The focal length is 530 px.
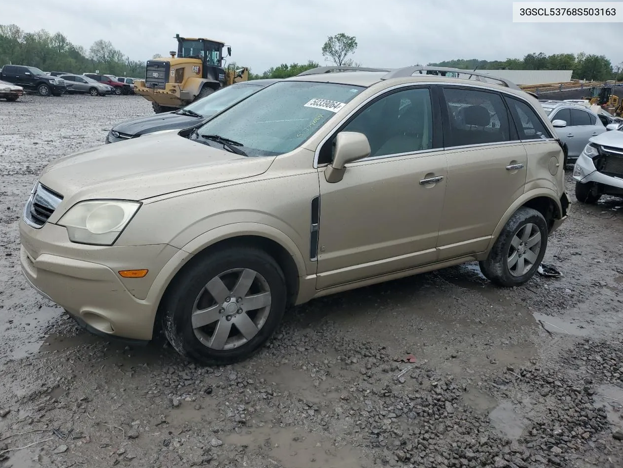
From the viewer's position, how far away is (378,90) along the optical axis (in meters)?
3.85

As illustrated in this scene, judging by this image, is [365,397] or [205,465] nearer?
[205,465]

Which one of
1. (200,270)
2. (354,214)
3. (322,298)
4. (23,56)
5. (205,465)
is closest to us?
(205,465)

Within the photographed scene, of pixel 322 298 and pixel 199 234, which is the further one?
pixel 322 298

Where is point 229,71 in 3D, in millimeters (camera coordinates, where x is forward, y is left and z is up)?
(23201, 3559, 7054)

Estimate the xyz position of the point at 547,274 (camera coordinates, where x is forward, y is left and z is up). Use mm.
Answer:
(5446, -2408, -409)

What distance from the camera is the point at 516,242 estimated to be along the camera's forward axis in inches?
189

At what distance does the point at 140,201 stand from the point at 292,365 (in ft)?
4.69

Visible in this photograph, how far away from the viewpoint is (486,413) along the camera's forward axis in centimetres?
312

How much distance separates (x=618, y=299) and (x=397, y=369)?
2.73m

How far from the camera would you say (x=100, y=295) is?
9.65 feet

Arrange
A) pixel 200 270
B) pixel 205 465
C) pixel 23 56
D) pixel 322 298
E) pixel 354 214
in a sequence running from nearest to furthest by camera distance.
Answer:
pixel 205 465
pixel 200 270
pixel 354 214
pixel 322 298
pixel 23 56

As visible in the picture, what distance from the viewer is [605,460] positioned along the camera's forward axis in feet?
9.19

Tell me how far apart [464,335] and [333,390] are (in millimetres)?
1315

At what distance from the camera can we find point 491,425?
301 cm

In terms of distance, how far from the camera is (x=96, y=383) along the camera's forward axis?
3137mm

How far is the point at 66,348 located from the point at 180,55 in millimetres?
19945

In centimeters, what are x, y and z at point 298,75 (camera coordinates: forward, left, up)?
(475, 11, 141)

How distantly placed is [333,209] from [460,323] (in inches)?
60.2

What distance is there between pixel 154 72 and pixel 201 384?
63.3ft

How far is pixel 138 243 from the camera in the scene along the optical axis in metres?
2.89

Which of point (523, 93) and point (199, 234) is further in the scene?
point (523, 93)

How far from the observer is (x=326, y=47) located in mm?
74284
